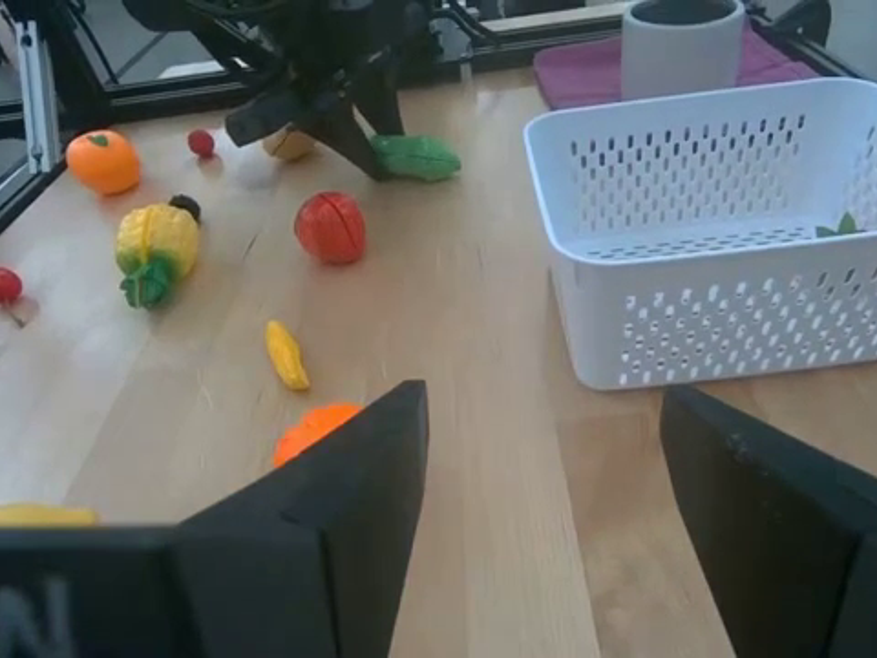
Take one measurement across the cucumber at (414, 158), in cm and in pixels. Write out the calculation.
True size ≈ 6.6 cm
Edge pixels: (376, 157), (458, 160)
Size in the image = √((458 - 376)² + (160 - 157)²) = 82 px
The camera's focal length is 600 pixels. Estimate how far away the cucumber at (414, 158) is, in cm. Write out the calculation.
Depth = focal length × true size / size in the image = 600 × 6.6 / 82 = 48.3 cm
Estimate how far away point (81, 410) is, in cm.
32.5
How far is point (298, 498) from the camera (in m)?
0.064
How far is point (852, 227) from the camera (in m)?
0.321
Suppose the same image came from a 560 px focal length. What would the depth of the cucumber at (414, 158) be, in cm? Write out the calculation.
Depth = focal length × true size / size in the image = 560 × 6.6 / 82 = 45.1 cm
